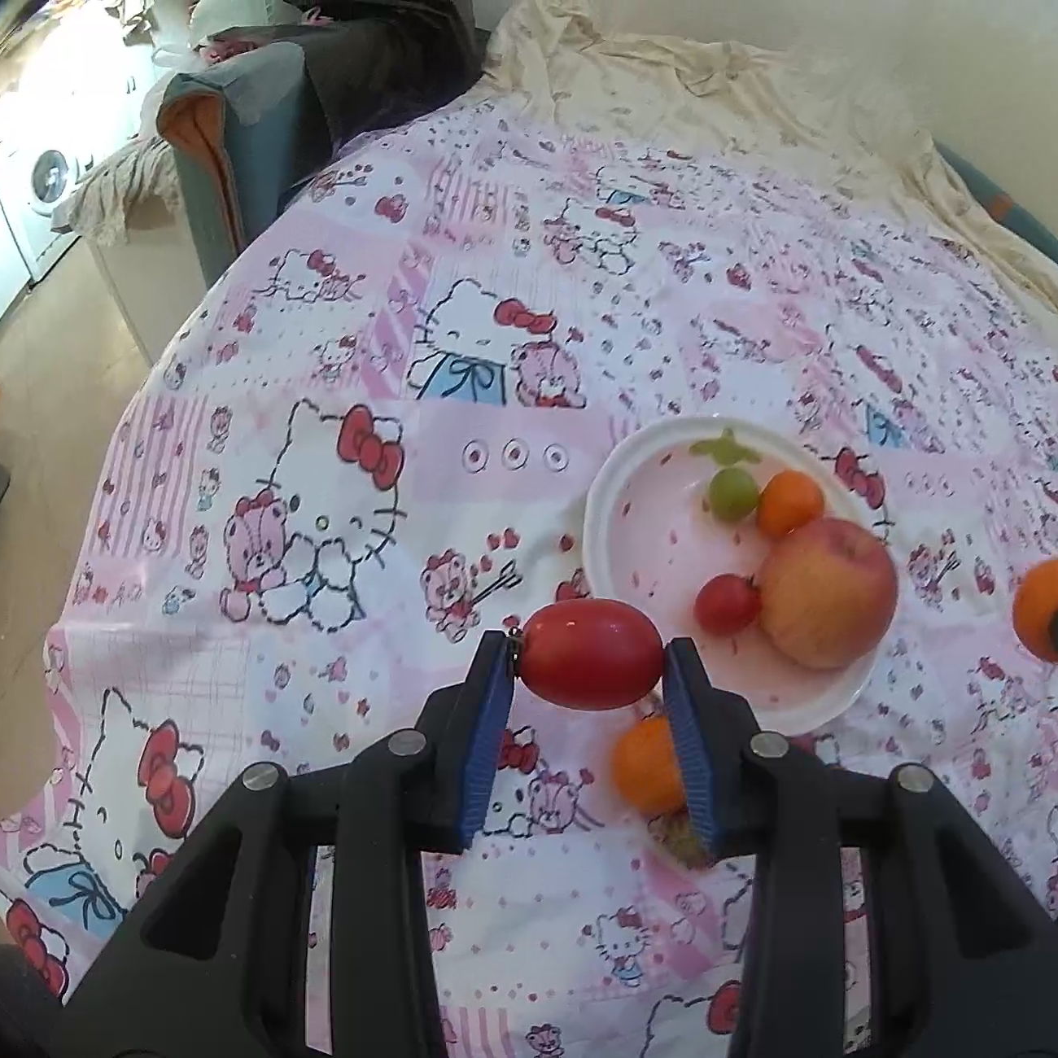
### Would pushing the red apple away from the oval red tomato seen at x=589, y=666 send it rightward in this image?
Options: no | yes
yes

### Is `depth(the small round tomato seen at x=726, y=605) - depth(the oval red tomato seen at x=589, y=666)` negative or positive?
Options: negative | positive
positive

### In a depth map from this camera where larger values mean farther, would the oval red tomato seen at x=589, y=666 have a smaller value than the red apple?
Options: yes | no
yes

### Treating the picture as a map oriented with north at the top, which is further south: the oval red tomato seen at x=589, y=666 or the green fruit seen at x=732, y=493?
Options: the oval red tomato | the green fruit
the oval red tomato

